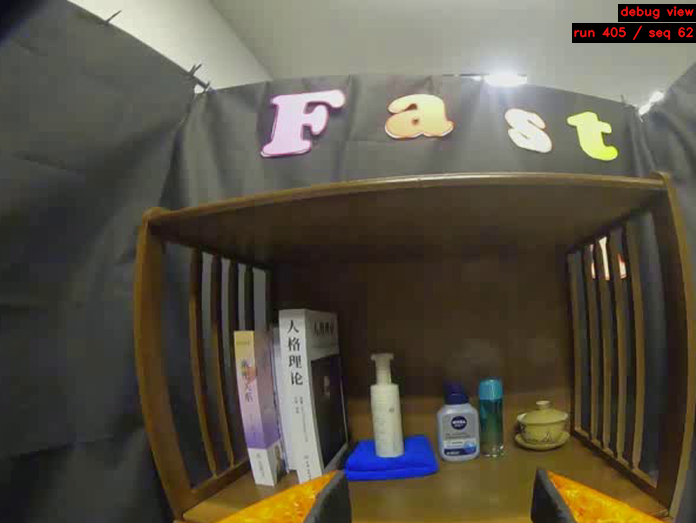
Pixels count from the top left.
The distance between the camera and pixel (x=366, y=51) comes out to 1991 mm.
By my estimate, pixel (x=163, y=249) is 416 mm from the camera.
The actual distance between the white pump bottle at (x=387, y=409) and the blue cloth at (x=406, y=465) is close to 98 mm.
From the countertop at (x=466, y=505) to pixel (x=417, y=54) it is 2327 mm.
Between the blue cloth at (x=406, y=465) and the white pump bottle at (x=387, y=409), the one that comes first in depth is the blue cloth.
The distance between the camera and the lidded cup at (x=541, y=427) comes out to 451 mm.
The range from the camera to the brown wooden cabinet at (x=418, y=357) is 614 mm.
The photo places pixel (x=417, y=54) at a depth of 1908 mm.
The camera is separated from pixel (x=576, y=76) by 1668 mm.
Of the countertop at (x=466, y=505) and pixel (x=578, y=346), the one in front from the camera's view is the countertop at (x=466, y=505).
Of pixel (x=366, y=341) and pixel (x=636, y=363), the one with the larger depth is pixel (x=366, y=341).
